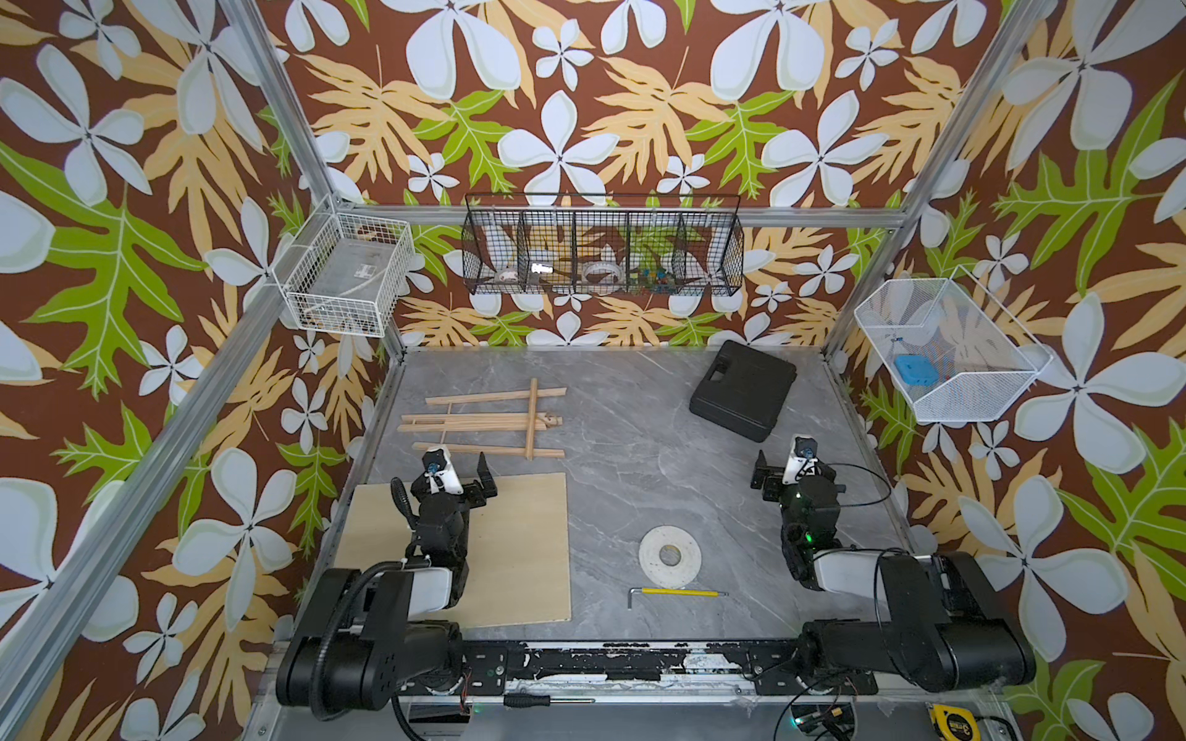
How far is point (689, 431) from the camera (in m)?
1.068
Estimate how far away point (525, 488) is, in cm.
98.0
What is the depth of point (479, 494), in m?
0.805
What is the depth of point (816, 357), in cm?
123.9
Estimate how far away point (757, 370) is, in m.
1.114
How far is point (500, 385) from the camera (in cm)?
115.5
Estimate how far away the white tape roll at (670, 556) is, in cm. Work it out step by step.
Physical size ≈ 12.3 cm
Edges: (647, 578), (692, 534)
Size in pixels = √((692 − 647)² + (578 − 534)²) = 63 px
Focal length ≈ 450 px
Depth = focal length × physical size / size in pixels = 450 × 12.3 / 63 = 87.9 cm
